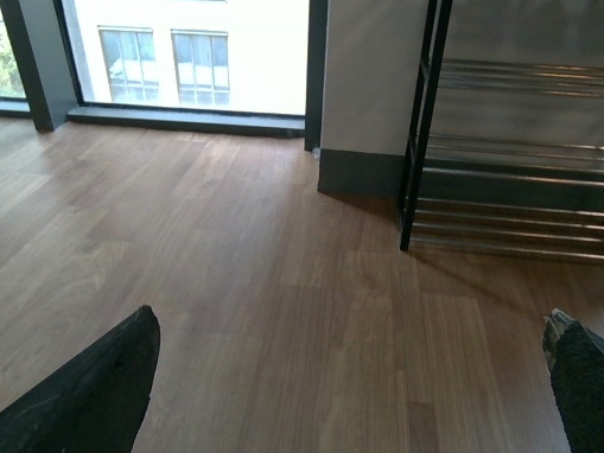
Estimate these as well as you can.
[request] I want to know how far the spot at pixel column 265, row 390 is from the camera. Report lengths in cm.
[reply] 67.4 centimeters.
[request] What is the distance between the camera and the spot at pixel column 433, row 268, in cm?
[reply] 90.7 centimeters.
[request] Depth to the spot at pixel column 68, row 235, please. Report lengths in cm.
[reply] 99.6 centimeters.
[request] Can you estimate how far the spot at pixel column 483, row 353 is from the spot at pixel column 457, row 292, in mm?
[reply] 141 millimeters.
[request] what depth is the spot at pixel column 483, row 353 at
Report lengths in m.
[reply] 0.731 meters.
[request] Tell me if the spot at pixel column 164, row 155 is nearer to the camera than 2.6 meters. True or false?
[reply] True.
